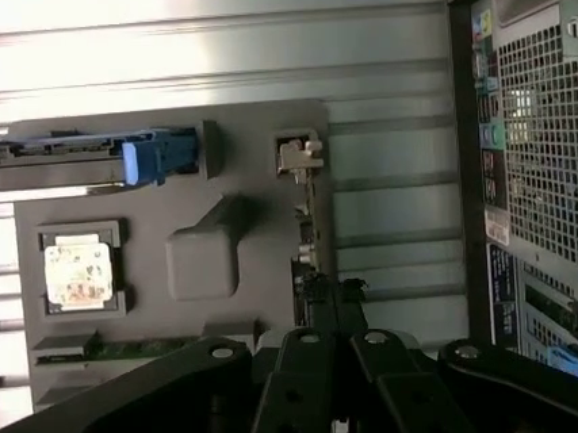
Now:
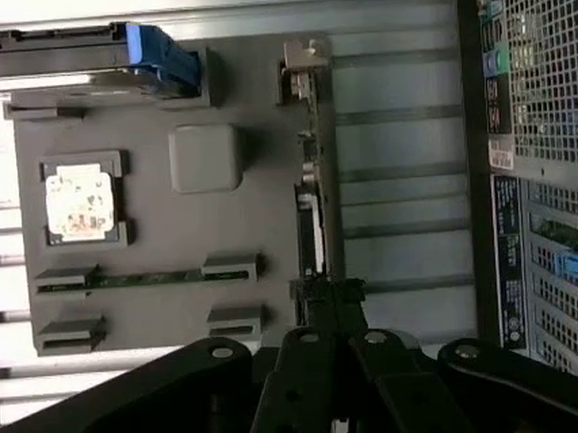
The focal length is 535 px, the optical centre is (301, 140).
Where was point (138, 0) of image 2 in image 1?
[139, 67]
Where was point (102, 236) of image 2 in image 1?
[101, 305]
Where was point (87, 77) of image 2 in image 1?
[84, 190]
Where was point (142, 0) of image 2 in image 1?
[143, 67]
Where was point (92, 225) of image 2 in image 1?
[91, 294]
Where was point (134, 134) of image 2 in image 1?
[133, 204]
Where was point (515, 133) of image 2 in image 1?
[510, 211]
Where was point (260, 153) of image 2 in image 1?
[258, 220]
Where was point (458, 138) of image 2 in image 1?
[454, 204]
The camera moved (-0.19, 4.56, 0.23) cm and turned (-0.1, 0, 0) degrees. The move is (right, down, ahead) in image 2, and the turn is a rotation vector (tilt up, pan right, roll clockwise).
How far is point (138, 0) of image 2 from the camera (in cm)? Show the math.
Match in image 1: (139, 67)
Lens distortion: small
With the camera's turn undone = (139, 67) rotated by (0.1, 0, 0) degrees = (139, 66)
Shift in y = 66 - 0 = 66 px
Pixels from centre = 66 - 140 = -74 px
Depth = (focal length * move down - pixels from centre * move ahead) / shift = (535 * 4.56 - (-74) * 0.23) / 66 = (2439.6 - (-17.02)) / 66 = 2456.62 / 66 = 37.2 cm
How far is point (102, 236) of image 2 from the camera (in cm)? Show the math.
Match in image 1: (101, 305)
Lens distortion: small
With the camera's turn undone = (101, 305) rotated by (0.1, 0, 0) degrees = (101, 304)
Shift in y = 304 - 236 = 68 px
Pixels from centre = 304 - 140 = 164 px
Depth = (focal length * move down - pixels from centre * move ahead) / shift = (535 * 4.56 - 164 * 0.23) / 68 = (2439.6 - 37.72) / 68 = 2401.88 / 68 = 35.3 cm
